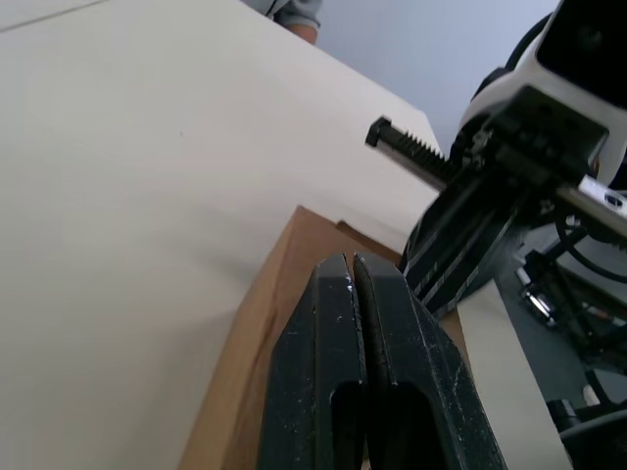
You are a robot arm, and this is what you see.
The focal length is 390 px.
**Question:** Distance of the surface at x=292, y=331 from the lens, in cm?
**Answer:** 6.7 cm.

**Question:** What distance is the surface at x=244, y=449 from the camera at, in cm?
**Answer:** 7.6 cm.

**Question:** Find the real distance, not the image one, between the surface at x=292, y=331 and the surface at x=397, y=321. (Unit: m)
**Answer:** 0.018 m.

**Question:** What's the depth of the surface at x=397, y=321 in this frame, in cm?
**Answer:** 6.4 cm.

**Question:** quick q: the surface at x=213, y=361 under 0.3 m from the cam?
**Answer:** Yes.

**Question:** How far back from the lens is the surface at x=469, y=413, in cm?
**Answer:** 5.5 cm.

